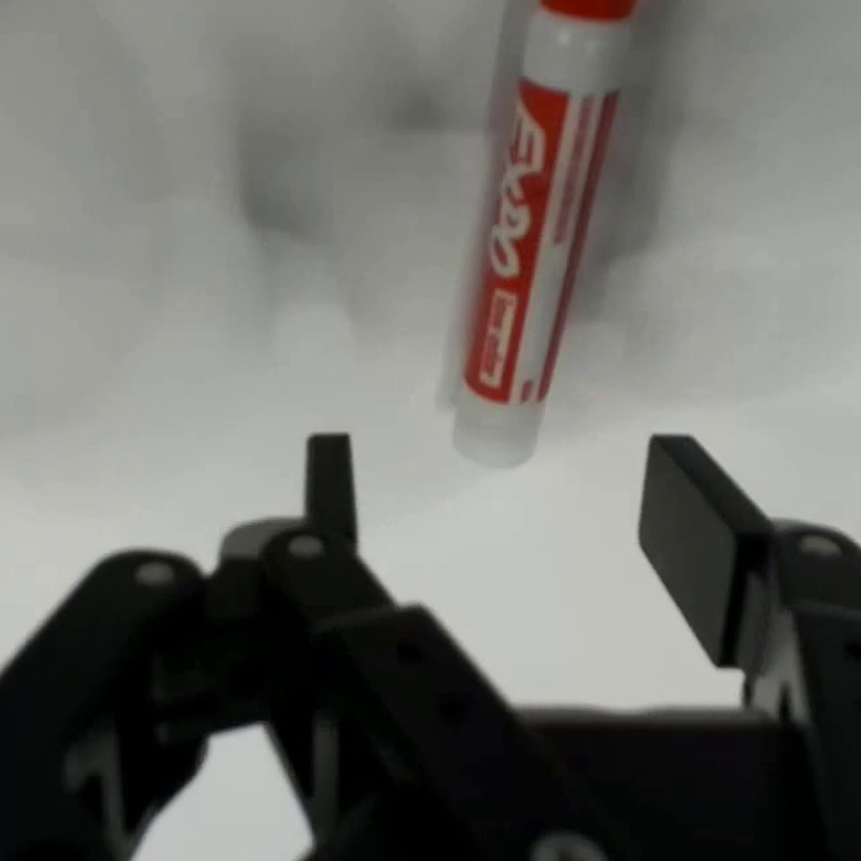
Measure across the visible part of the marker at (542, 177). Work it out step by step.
True size: about 1.7 cm
Opposite edges: (499, 167), (594, 189)
Size in pixels = sqrt((594 - 499)^2 + (189 - 167)^2) = 98 px
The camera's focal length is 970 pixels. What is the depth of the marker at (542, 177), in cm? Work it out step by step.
Depth = focal length * true size / size in pixels = 970 * 1.7 / 98 = 16.8 cm
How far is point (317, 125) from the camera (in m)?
0.18
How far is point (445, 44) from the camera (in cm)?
17.1
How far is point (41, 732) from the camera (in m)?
0.09
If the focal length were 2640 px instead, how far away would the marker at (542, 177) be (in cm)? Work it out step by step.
Depth = focal length * true size / size in pixels = 2640 * 1.7 / 98 = 45.8 cm
